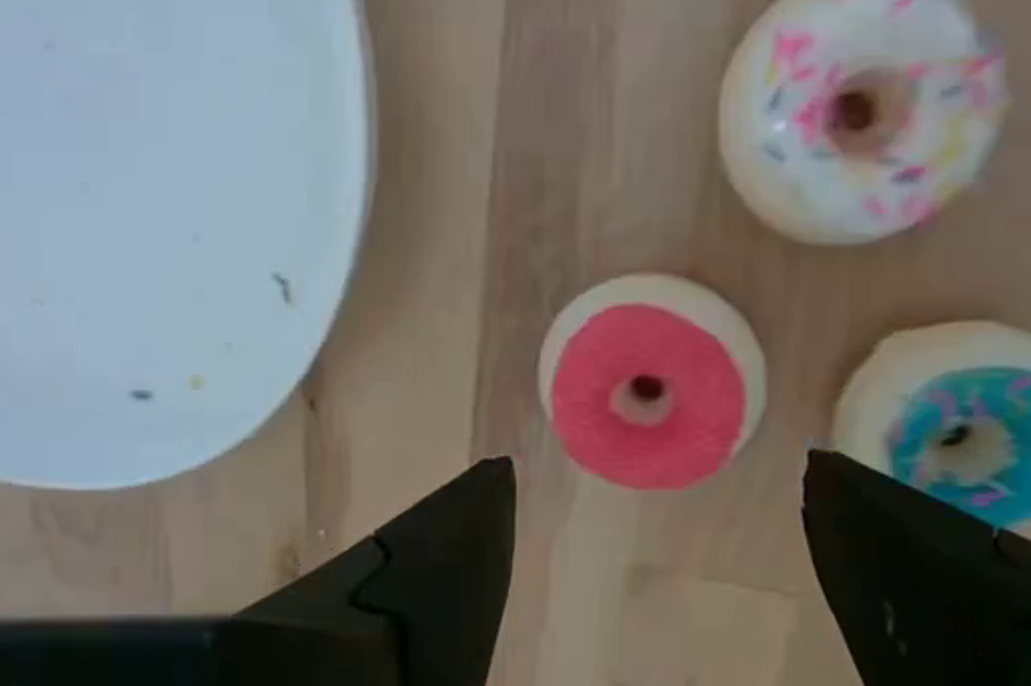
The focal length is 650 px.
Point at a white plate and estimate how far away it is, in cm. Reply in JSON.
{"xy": [163, 109], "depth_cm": 14.8}
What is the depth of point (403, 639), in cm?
6.0
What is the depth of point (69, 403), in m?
0.171
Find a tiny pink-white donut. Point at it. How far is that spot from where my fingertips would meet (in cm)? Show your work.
Where the fingertips would meet: pixel (653, 469), depth ≈ 11.0 cm
Tiny pink-white donut: pixel (653, 367), depth ≈ 13.3 cm
Forward = object depth − fingertip depth = 13.3 − 11.0 = 2.3 cm
Right of the fingertips ≈ 0.2 cm
Down from the fingertips ≈ -1.7 cm
Total distance = √(forward² + right² + down²) = √(2.3² + 0.2² + (-1.7)²) = 2.9 cm
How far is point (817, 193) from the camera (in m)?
0.117
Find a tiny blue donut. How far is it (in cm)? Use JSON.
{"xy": [1013, 411], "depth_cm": 12.5}
